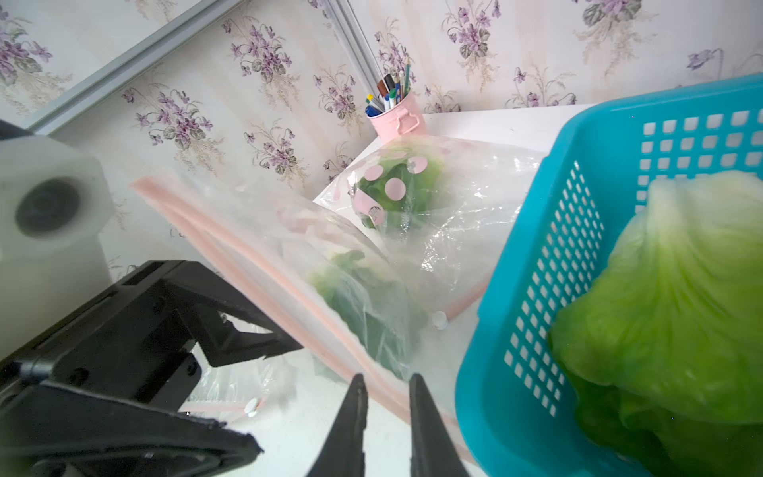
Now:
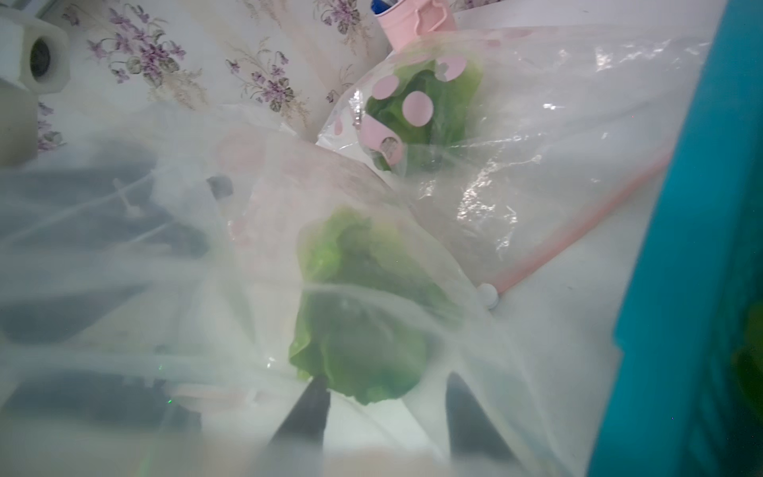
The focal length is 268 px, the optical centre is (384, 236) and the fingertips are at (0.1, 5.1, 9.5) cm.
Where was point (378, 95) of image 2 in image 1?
[368, 177]
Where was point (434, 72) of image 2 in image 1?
[407, 166]
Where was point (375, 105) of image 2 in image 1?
[366, 183]
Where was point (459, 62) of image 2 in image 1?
[423, 162]
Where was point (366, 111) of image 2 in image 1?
[359, 187]
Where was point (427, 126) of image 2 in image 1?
[401, 200]
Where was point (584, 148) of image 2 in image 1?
[503, 222]
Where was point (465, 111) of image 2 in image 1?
[427, 193]
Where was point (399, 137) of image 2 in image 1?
[382, 207]
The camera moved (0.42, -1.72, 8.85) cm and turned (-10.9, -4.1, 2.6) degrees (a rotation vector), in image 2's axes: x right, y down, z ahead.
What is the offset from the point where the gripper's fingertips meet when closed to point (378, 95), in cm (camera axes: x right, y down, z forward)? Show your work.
In image 1: (368, 177)
Lens distortion: small, but non-square pixels can throw off triangulation
Estimated depth ≈ 24.0 cm
Right of the camera ≈ -0.6 cm
Down from the camera ≈ -11.8 cm
Offset = (right, down, depth) − fingertips = (-0.6, -11.8, 24.0) − (0.1, 5.1, 9.5) = (-0.7, -16.9, 14.5) cm
Would the fingertips close on that exact spot? no
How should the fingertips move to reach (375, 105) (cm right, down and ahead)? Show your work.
In image 1: (366, 183)
Lens distortion: small, but non-square pixels can throw off triangulation
Estimated depth ≈ 23.9 cm
Right of the camera ≈ -0.8 cm
Down from the camera ≈ -10.9 cm
Offset = (right, down, depth) − fingertips = (-0.8, -10.9, 23.9) − (0.1, 5.1, 9.5) = (-0.9, -16.0, 14.4) cm
Would the fingertips close on that exact spot? no
